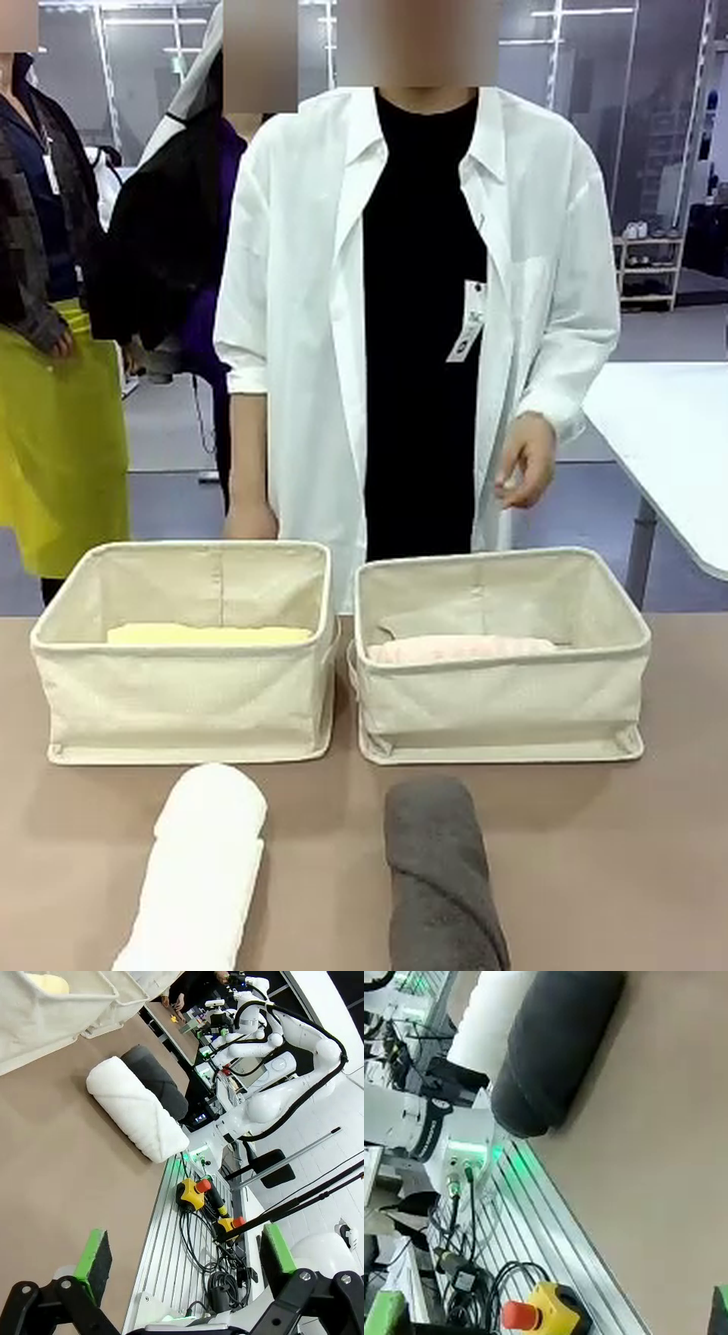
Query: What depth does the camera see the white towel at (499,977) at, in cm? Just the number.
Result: 63.9
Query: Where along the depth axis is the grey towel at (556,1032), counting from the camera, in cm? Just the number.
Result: 49.6
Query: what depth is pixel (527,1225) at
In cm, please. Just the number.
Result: 86.9
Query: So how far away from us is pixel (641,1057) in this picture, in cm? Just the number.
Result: 46.1
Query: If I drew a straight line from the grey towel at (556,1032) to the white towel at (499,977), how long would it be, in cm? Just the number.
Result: 18.8
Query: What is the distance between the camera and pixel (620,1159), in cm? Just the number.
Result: 45.5
